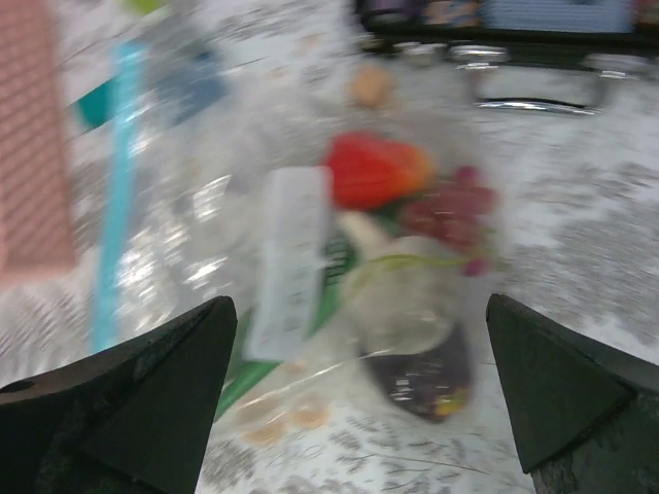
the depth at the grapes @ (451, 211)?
Close to 10.7 inches.
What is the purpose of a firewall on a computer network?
A firewall monitors network traffic and blocks connections that are not permitted.
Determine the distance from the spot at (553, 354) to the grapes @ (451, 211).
approx 7.2 inches
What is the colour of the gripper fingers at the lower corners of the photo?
Black or dark grey
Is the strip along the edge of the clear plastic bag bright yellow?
No, it is light blue.
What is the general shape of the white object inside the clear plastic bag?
Roughly rectangular
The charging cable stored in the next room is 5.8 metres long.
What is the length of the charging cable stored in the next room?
The charging cable is 5.8 metres long.
